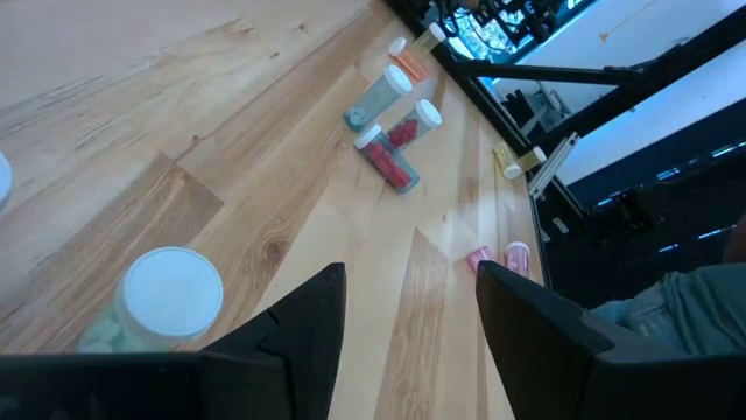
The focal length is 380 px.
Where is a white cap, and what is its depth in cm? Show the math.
Pixel: (398, 79)
Edges: (386, 68), (409, 91)
Size in the image = √((409 - 386)² + (91 - 68)²) = 33 px
True size ≈ 2.6 cm
Depth = focal length × true size / size in the image = 380 × 2.6 / 33 = 29.9 cm
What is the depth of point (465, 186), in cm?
46.8
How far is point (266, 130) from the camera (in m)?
0.258
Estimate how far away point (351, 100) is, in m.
0.365
